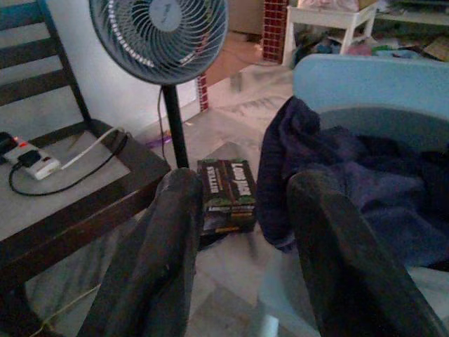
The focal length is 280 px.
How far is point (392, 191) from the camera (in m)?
0.31
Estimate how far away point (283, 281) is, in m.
0.57
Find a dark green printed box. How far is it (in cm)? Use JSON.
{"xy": [226, 193], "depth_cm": 99.2}
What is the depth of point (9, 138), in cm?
71.0
